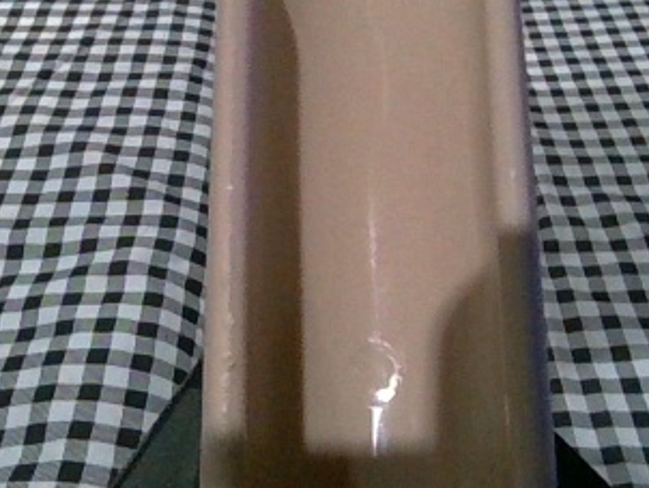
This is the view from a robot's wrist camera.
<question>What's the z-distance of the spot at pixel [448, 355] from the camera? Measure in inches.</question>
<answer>3.3 in</answer>
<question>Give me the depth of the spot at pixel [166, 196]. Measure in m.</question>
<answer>0.489 m</answer>
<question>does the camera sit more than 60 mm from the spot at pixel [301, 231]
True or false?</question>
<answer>True</answer>
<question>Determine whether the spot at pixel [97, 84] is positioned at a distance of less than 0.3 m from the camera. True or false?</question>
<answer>False</answer>
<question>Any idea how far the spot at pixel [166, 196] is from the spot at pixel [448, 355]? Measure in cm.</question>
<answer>42.0 cm</answer>
